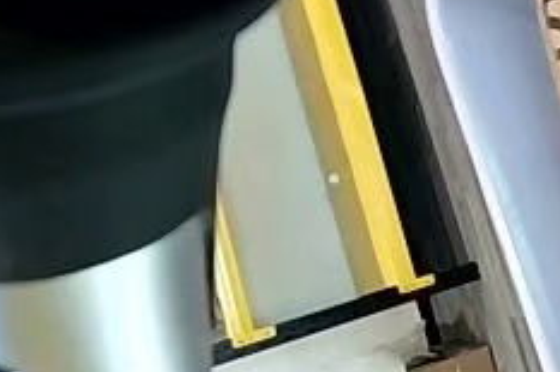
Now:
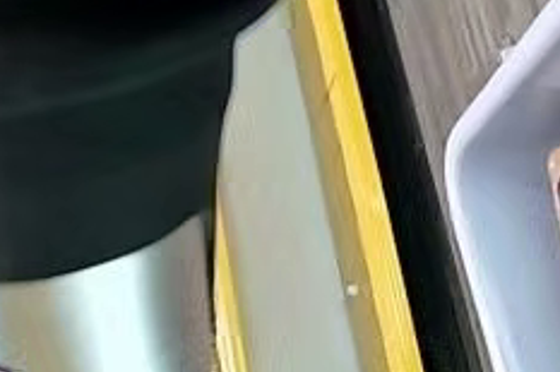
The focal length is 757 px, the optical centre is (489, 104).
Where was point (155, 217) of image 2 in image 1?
on the gripper
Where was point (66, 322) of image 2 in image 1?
on the gripper
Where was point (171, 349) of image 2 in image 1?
on the gripper
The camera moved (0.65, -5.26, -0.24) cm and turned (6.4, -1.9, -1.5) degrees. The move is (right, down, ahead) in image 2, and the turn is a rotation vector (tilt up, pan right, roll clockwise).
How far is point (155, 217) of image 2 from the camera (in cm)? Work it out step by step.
Same point in image 1: it moves with the camera, so can't triangulate
Depth by eye ≈ 6.6 cm
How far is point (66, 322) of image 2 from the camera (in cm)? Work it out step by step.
Same point in image 1: it moves with the camera, so can't triangulate
Depth by eye ≈ 6.7 cm
